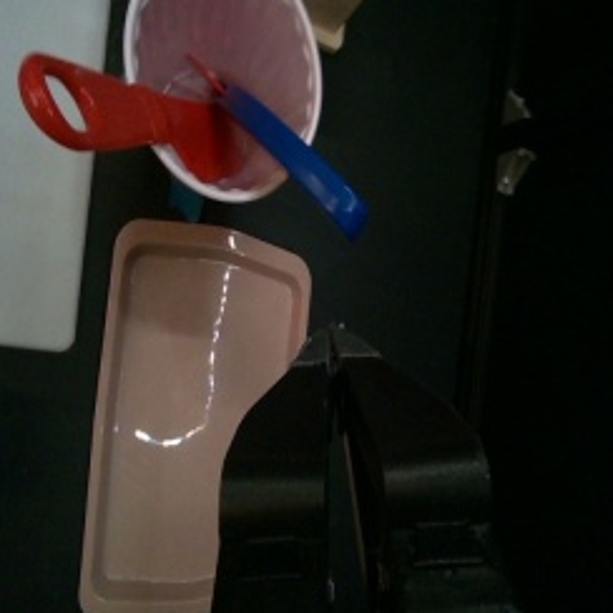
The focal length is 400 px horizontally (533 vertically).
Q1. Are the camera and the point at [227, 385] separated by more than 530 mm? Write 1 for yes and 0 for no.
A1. 0

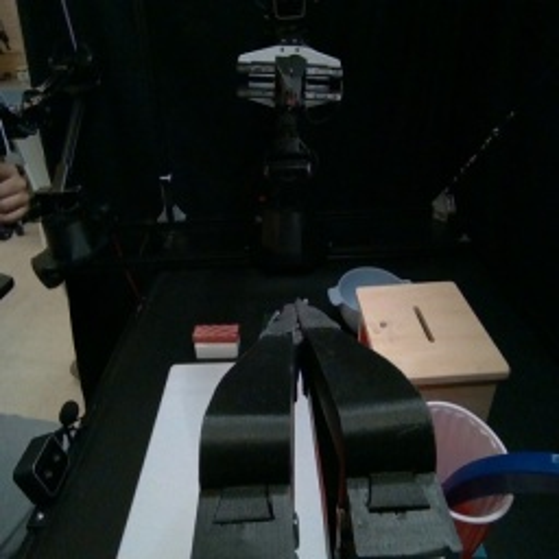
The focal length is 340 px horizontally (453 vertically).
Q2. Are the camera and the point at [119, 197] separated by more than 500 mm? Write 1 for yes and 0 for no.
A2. 1

